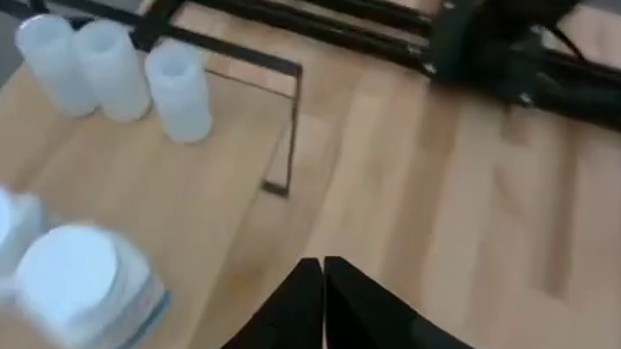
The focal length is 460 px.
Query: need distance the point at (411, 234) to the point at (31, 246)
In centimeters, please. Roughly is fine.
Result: 34 centimeters
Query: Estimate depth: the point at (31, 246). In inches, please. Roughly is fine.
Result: 7 inches
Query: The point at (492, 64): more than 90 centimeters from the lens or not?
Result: No
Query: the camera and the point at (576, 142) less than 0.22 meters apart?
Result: No
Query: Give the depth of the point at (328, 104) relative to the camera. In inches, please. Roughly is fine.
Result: 20 inches
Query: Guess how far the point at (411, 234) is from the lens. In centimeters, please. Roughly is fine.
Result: 45 centimeters
